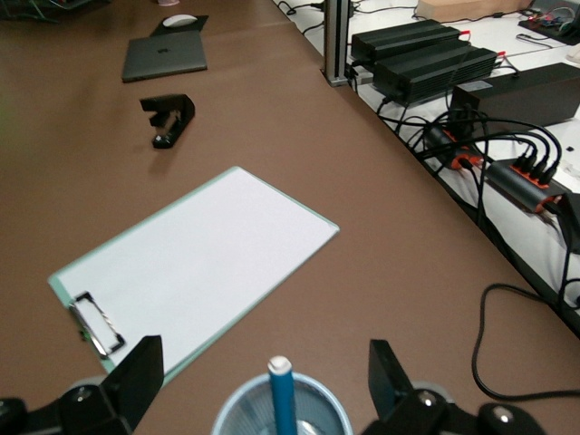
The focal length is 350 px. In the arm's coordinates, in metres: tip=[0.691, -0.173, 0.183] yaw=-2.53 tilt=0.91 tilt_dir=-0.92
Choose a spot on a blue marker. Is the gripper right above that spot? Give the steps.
Blue marker: pixel (278, 366)
Spot straight below the gripper: (283, 410)
Gap right in the picture ≈ -0.002 m
Gap up in the picture ≈ 0.018 m
Picture right, in the arm's axes = (cos(yaw), sin(yaw)) = (cos(-2.53), sin(-2.53)) = (-0.819, -0.574)
Picture up, in the arm's axes = (-sin(yaw), cos(yaw)) = (0.574, -0.819)
Move = gap right · picture right + gap up · picture up = -0.002 · (-0.819, -0.574) + 0.018 · (0.574, -0.819) = (0.012, -0.014) m
Goal = tip + move = (0.691, -0.173) + (0.012, -0.014) = (0.703, -0.187) m
Length of the move = √(0.012² + (-0.014)²) = 0.018 m
Lined up (within 0.02 m)? 0.018 < 0.02, so yes
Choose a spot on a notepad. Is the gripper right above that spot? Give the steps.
Notepad: pixel (186, 272)
Spot straight below the gripper: (283, 410)
Gap right in the picture ≈ -0.127 m
Gap up in the picture ≈ 0.188 m
Picture right, in the arm's axes = (cos(yaw), sin(yaw)) = (cos(-2.53), sin(-2.53)) = (-0.819, -0.574)
Picture up, in the arm's axes = (-sin(yaw), cos(yaw)) = (0.574, -0.819)
Move = gap right · picture right + gap up · picture up = -0.127 · (-0.819, -0.574) + 0.188 · (0.574, -0.819) = (0.212, -0.081) m
Goal = tip + move = (0.691, -0.173) + (0.212, -0.081) = (0.903, -0.254) m
Length of the move = √(0.212² + (-0.081)²) = 0.227 m
Lined up (within 0.02 m)? 0.227 ≥ 0.02, so no
